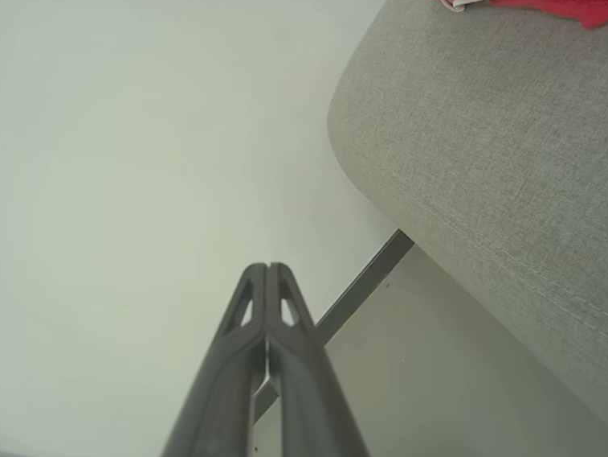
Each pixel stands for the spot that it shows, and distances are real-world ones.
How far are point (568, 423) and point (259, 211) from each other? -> about 49.0 centimeters
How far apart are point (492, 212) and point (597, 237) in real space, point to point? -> about 5.9 centimeters
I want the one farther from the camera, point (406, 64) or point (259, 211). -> point (259, 211)
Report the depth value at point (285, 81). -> about 55.4 centimeters
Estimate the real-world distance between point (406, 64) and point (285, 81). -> about 24.7 centimeters
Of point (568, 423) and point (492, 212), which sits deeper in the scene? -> point (568, 423)
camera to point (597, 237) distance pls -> about 17.3 centimeters
